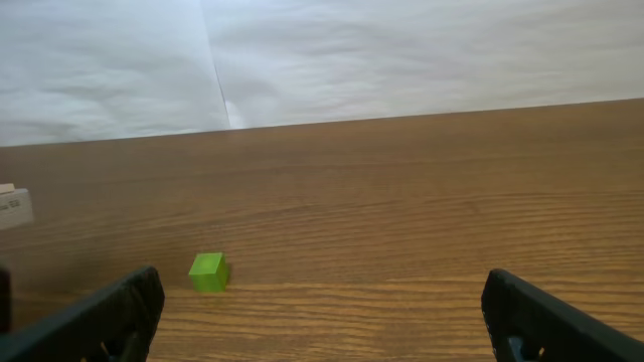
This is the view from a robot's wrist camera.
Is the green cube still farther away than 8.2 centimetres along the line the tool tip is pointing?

yes

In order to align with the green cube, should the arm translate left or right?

Left for the green cube.

